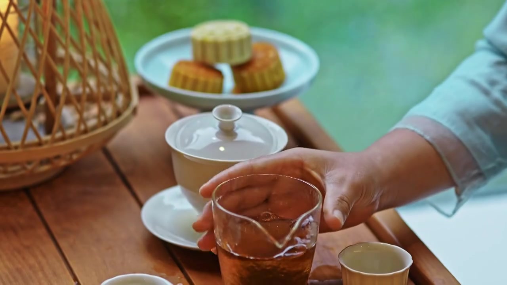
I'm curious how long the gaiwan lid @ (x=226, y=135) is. In real life, the gaiwan lid @ (x=226, y=135) is about 3.8 inches long.
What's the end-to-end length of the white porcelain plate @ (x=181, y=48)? A ruler laid along the white porcelain plate @ (x=181, y=48) would read about 7.5 inches.
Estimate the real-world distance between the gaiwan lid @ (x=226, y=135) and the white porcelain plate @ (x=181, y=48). The white porcelain plate @ (x=181, y=48) lies at a distance from the gaiwan lid @ (x=226, y=135) of about 13.3 inches.
